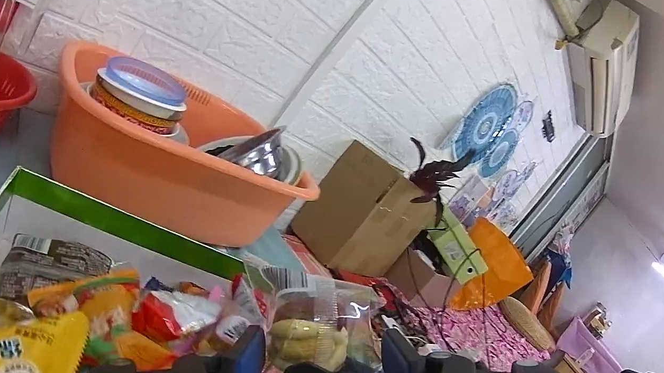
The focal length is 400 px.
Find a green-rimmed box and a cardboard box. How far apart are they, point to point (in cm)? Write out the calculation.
Green-rimmed box: pixel (30, 203), depth ≈ 22.0 cm
Cardboard box: pixel (363, 220), depth ≈ 76.7 cm
Difference across the image ≈ 28.2 cm
Depth difference = 76.7 - 22.0 = 54.7 cm
Distance = √(difference across the image² + depth difference²) = √(28.2² + 54.7²) = 61.5 cm
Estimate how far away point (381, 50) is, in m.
0.670
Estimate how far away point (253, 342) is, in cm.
11.9
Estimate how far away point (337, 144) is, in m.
0.787
